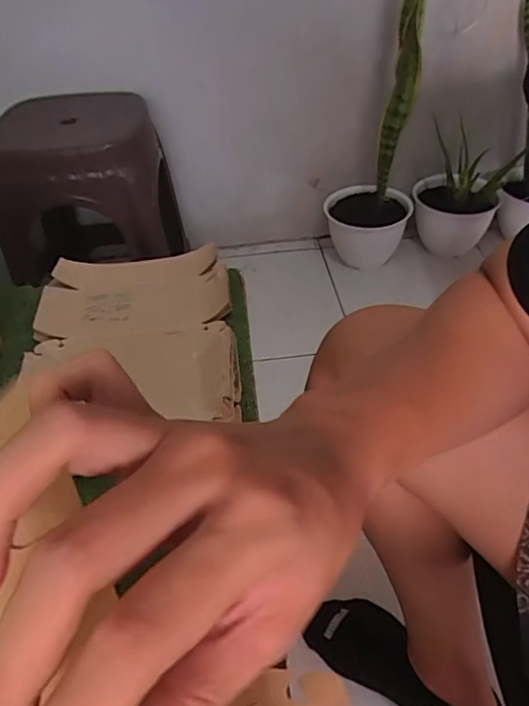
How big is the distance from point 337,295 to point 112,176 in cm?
67.6

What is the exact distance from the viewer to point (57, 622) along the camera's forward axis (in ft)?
0.433

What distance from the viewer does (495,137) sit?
4.198 ft

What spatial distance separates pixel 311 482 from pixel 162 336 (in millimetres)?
430

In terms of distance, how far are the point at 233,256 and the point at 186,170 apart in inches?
12.39

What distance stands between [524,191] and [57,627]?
4.693 ft

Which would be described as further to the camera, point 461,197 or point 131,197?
point 461,197

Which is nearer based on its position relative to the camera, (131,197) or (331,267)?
(131,197)

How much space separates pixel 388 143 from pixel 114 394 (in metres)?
1.166

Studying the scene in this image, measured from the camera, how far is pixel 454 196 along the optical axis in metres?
1.272

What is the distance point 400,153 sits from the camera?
1.228 metres

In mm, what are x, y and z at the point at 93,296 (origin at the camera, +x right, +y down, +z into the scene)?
(-202, -67, 642)

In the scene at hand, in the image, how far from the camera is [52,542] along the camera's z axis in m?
0.135

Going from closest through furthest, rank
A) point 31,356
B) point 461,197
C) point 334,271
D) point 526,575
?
point 526,575 < point 31,356 < point 461,197 < point 334,271

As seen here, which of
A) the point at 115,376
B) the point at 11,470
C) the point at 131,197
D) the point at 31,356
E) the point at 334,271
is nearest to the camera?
the point at 11,470

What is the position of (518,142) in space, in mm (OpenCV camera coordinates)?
(614, -508, 1312)

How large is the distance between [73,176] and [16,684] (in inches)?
36.80

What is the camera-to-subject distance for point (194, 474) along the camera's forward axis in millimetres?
163

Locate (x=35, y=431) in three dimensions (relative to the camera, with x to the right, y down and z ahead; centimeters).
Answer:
(-6.3, 2.1, 14.8)

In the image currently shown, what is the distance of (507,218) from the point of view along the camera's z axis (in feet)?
4.269

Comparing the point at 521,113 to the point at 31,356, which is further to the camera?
the point at 521,113

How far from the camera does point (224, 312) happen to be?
1.931 ft

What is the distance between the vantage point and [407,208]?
132.4cm
